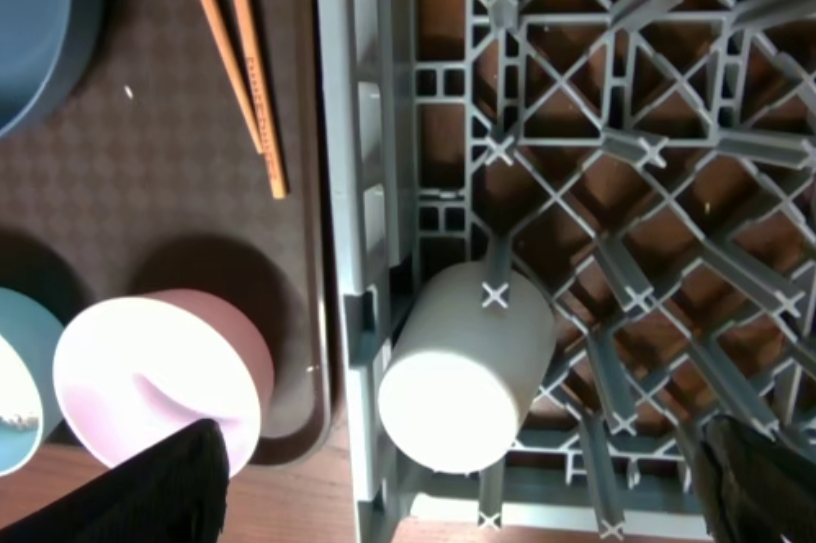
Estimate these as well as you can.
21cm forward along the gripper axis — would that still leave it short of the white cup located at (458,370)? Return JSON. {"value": false}
